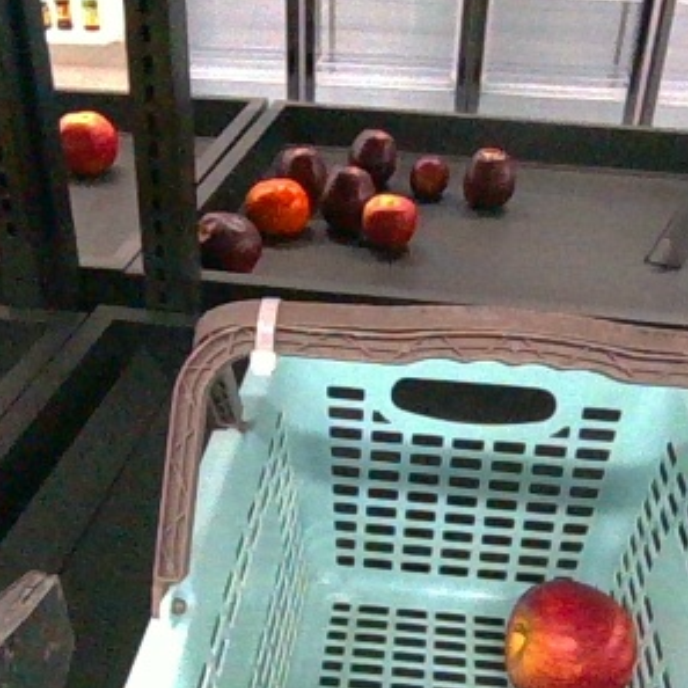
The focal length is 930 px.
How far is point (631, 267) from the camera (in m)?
1.221
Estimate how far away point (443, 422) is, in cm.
59.8
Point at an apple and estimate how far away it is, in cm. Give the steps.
Location: (568, 642)
Endpoints: (503, 645), (635, 645)
Apparent span = 635 - 503 = 132 px
Actual span ≈ 8.0 cm
Depth = focal length * actual span / apparent span = 930 * 8.0 / 132 = 56.4 cm
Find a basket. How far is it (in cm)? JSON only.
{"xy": [311, 582], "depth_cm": 65.8}
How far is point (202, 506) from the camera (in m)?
0.431
